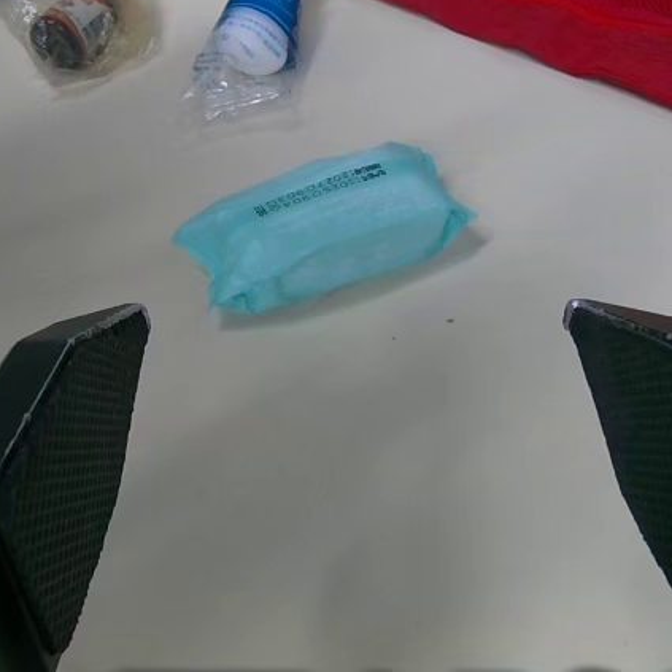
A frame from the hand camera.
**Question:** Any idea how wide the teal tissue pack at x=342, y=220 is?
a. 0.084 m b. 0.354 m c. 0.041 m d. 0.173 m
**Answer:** c

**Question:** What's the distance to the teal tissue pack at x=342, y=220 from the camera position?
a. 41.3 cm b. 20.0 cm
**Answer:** b

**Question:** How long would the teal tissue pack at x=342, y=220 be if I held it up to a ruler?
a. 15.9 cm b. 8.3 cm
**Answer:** b

